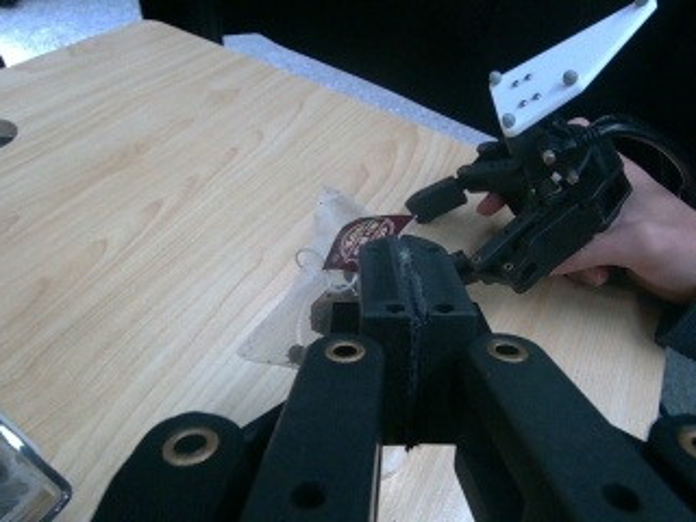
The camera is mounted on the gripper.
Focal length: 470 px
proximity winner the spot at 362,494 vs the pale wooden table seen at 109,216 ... The spot at 362,494.
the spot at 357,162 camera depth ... 0.40 m.
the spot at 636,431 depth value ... 0.26 m.
